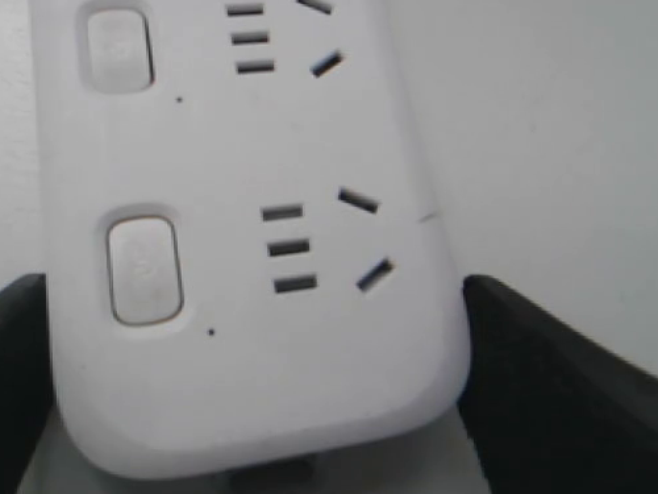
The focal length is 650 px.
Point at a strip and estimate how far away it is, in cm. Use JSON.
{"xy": [245, 153], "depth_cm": 10.6}
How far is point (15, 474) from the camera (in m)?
0.103
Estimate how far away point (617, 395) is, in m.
0.078
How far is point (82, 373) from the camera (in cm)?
9.3
